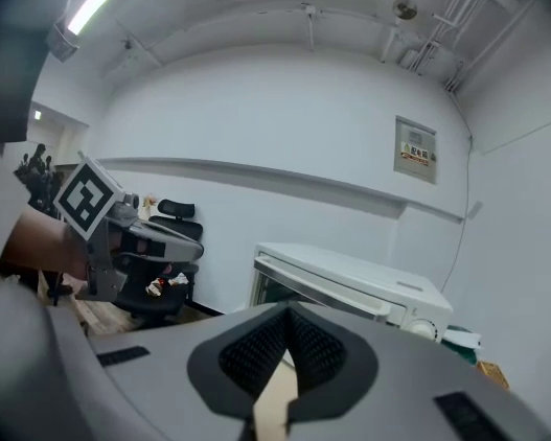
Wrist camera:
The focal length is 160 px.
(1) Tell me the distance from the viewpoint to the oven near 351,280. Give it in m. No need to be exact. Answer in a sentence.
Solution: Seen from the camera, the oven near 351,280 lies at a depth of 0.23 m.
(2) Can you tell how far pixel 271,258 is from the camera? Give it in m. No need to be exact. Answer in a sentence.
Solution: Pixel 271,258 lies at roughly 0.36 m from the camera.
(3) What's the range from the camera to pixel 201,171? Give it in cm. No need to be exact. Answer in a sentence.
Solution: The camera sees pixel 201,171 at a depth of 147 cm.
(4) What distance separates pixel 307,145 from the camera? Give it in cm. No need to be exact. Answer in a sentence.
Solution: The depth of pixel 307,145 is 114 cm.
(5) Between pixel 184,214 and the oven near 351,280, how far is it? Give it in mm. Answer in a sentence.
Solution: distance from the oven near 351,280 to pixel 184,214 is roughly 1514 mm
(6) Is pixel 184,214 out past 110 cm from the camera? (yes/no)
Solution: Yes
